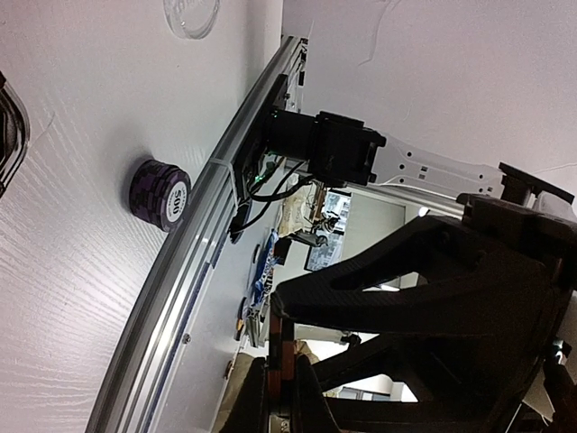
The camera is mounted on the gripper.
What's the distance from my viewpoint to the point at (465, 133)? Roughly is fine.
0.51m
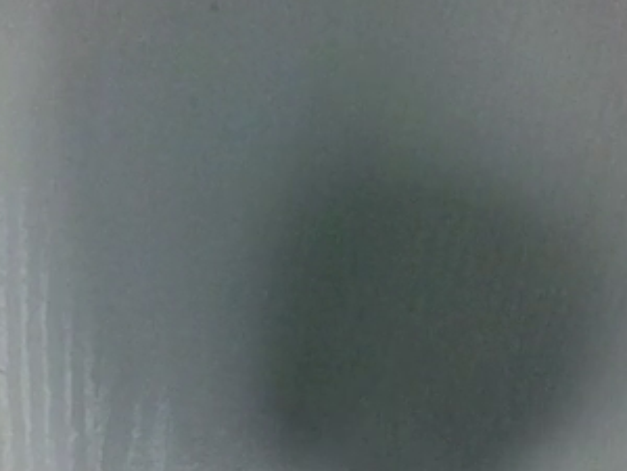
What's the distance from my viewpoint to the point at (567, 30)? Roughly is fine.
0.08m
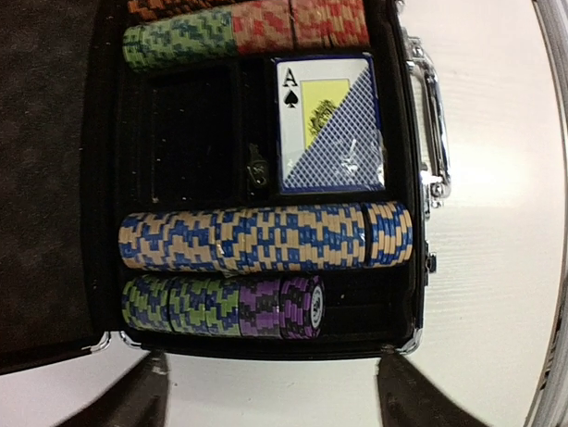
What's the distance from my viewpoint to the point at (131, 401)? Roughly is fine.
0.06m
